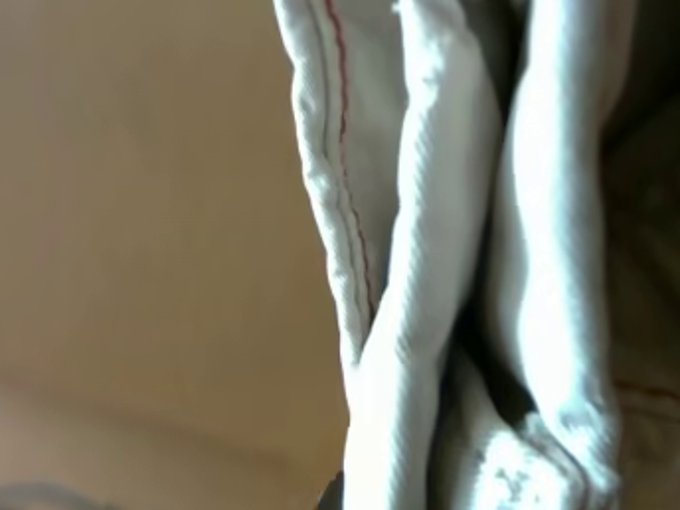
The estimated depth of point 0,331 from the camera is 0.80 metres.
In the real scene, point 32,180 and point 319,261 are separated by 0.23 metres, point to point.
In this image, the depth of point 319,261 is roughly 0.53 metres.
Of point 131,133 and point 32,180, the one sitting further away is point 32,180.
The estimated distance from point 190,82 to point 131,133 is 0.07 metres.
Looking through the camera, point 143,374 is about 0.83 metres away.
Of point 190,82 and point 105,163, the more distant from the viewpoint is point 105,163.
